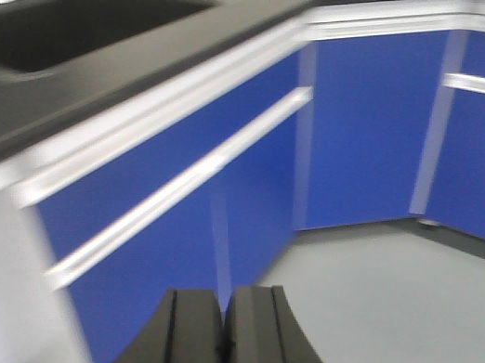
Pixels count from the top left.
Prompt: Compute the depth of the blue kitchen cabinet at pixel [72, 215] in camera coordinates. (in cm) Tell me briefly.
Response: Around 59.1cm.

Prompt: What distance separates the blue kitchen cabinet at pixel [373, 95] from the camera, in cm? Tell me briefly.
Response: 108.3cm from the camera.

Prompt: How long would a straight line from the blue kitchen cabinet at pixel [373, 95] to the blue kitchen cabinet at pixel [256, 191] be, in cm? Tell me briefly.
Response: Roughly 37.6cm in a straight line.

